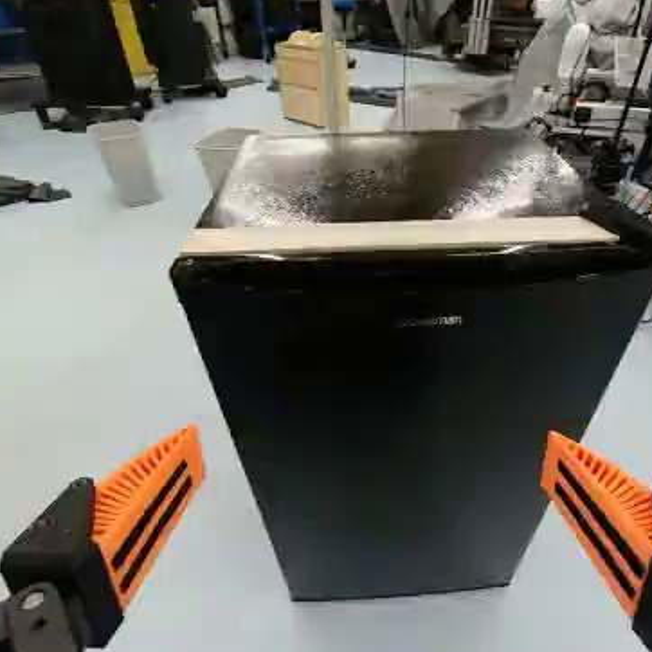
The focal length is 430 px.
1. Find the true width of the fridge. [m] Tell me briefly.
The width across the fridge works out to 0.471 metres.
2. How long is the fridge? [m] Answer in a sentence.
The actual length of the fridge is close to 0.889 metres.
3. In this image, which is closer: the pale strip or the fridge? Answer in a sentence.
Between the pale strip and the fridge, the one more in the foreground is the pale strip.
